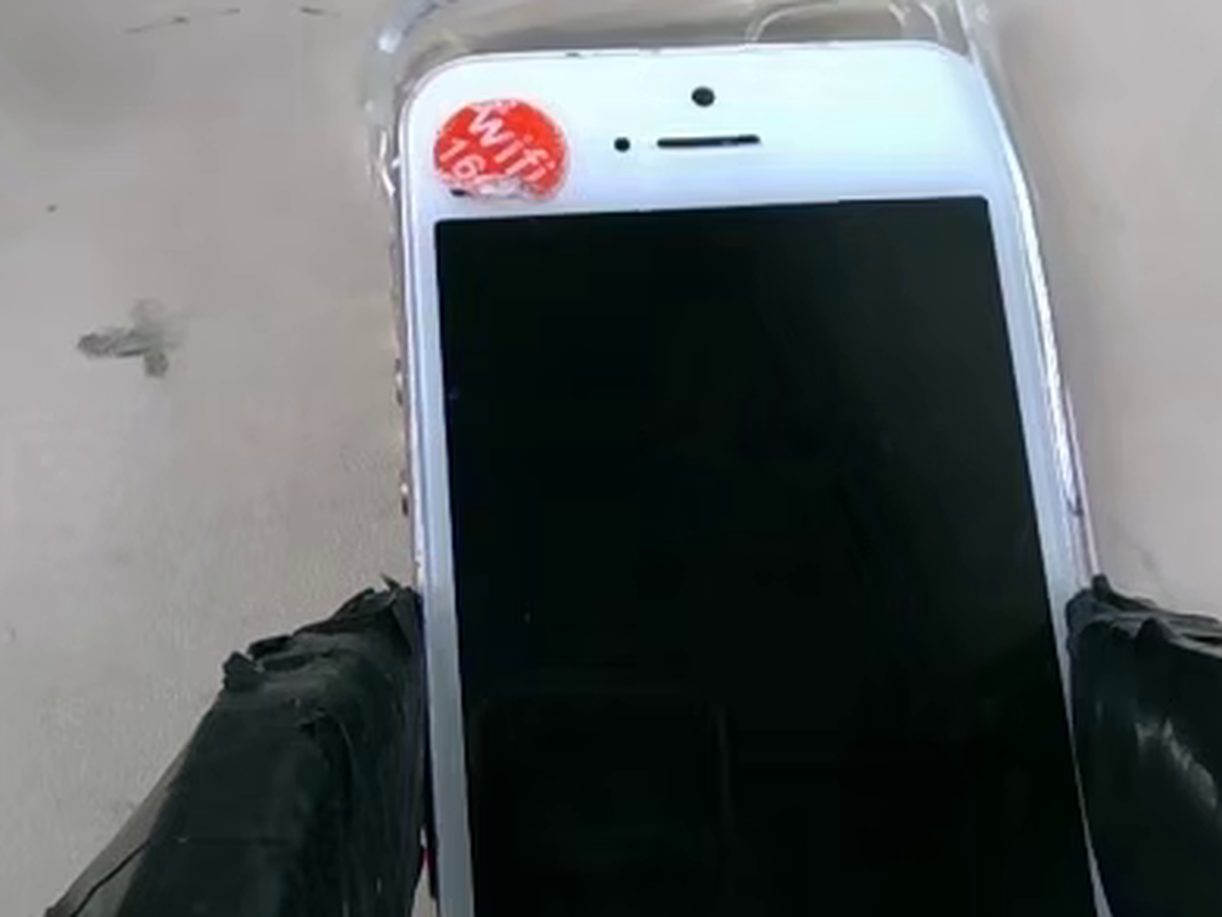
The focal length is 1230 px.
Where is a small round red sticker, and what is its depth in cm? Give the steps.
Position in the image: (500, 148)
Endpoints: (434, 148), (565, 148)
Apparent size = 565 - 434 = 131 px
True size ≈ 1.1 cm
Distance from the camera = focal length * true size / apparent size = 1230 * 1.1 / 131 = 10.3 cm
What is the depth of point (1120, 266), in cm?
12.2
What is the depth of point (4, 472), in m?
0.110
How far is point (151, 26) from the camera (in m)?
0.119
